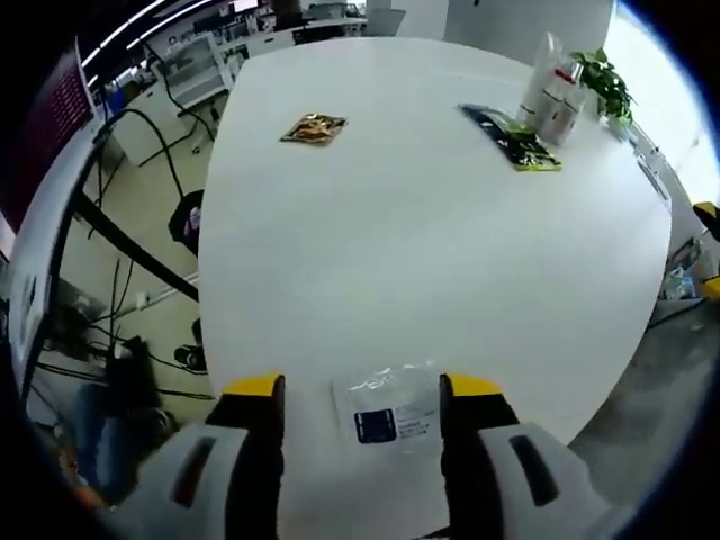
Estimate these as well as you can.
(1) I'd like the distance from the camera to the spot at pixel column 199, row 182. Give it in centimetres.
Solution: 126.1
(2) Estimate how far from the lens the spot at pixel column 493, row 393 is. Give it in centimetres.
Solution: 7.6
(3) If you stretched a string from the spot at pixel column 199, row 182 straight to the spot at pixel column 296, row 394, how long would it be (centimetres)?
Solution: 170.9
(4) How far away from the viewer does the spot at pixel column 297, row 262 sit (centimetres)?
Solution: 16.5
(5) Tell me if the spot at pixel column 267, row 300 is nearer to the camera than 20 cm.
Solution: Yes
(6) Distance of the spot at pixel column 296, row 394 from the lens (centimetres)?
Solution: 12.7
